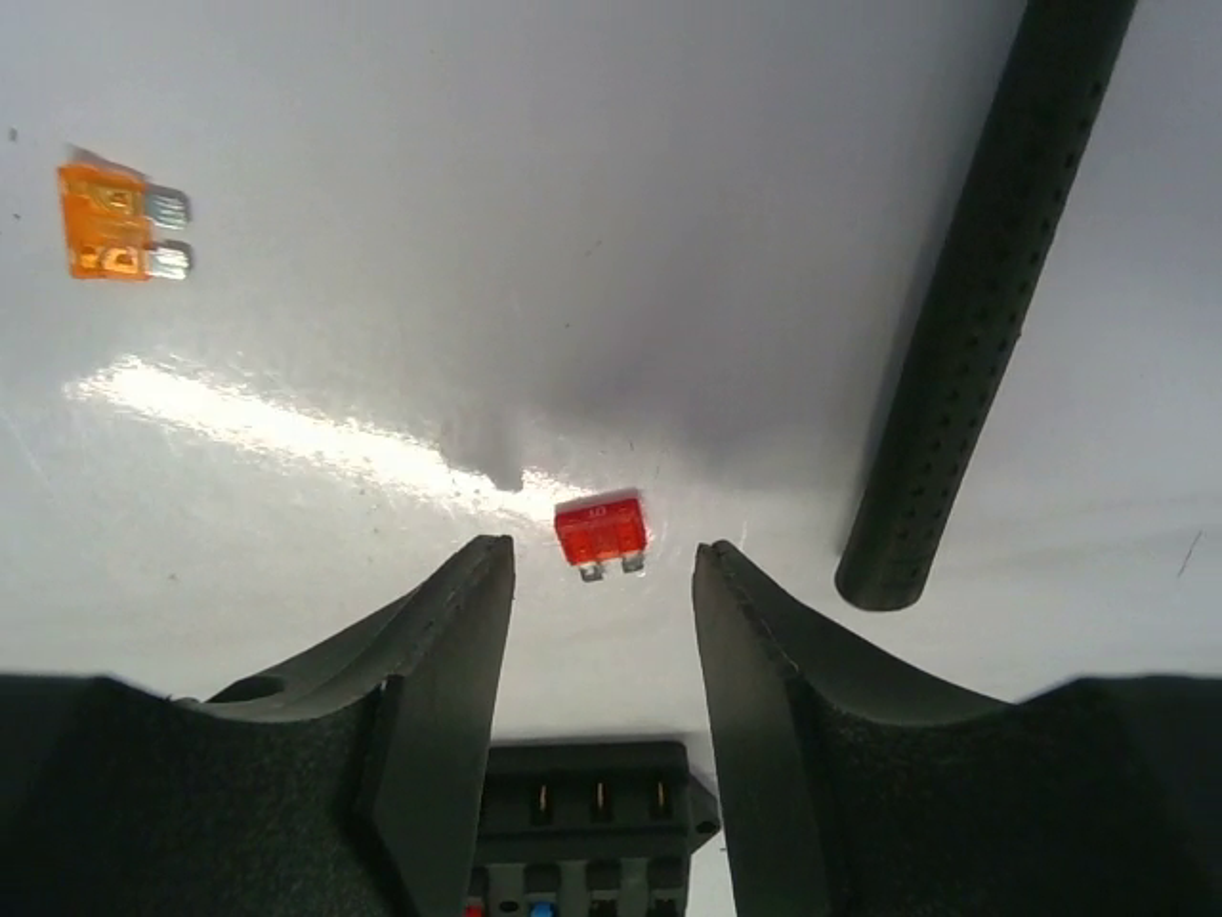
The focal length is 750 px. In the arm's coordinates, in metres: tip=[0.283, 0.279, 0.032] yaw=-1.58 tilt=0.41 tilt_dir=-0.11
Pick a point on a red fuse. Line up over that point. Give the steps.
Red fuse: pixel (600, 530)
Spot straight below the gripper: (587, 511)
Error right in the image ≈ 0.003 m
Error up in the image ≈ -0.005 m
Image right, in the arm's axes = (cos(yaw), sin(yaw)) = (cos(-1.58), sin(-1.58)) = (-0.009, -1.000)
Image up, in the arm's axes = (-sin(yaw), cos(yaw)) = (1.000, -0.009)
Move = error right × image right + error up × image up = 0.003 × (-0.009, -1.000) + (-0.005) × (1.000, -0.009) = (-0.005, -0.003) m
New position = tip + move = (0.283, 0.279) + (-0.005, -0.003) = (0.278, 0.276) m
Length of the move = √((-0.005)² + (-0.003)²) = 0.006 m
Lined up before the move (within 0.02 m)? 0.006 < 0.02, so yes
